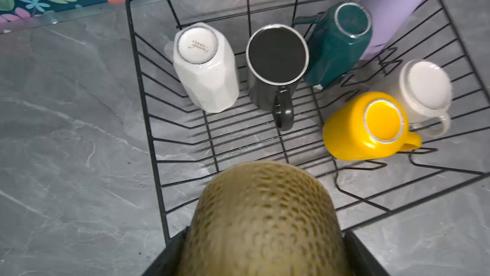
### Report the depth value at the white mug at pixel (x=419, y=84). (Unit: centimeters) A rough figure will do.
About 28 cm.

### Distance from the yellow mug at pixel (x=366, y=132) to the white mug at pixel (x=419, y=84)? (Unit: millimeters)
roughly 117 mm

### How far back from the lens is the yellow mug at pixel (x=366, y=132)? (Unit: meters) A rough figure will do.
0.24 m from the camera.

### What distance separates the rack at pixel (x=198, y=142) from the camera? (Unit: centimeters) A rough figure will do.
34 cm from the camera.

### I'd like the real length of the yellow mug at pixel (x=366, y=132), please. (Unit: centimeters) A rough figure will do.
I make the yellow mug at pixel (x=366, y=132) about 11 cm.

